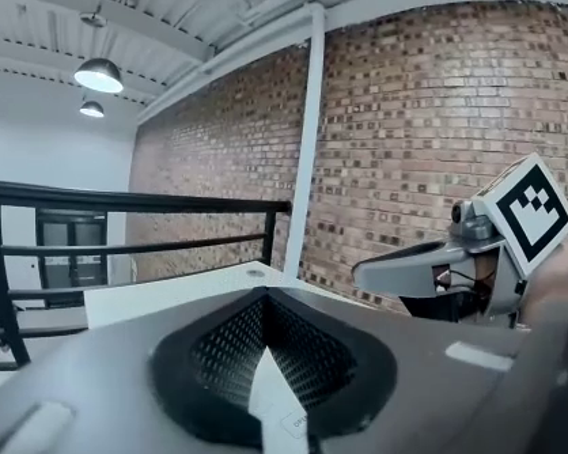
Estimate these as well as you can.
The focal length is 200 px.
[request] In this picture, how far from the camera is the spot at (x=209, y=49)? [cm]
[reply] 211.3
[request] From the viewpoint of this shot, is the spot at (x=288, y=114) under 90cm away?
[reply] no
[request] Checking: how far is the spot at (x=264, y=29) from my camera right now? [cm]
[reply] 135.0
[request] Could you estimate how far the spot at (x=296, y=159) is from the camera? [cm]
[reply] 147.5
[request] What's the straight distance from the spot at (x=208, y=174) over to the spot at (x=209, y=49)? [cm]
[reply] 189.4
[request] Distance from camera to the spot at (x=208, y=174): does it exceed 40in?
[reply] yes
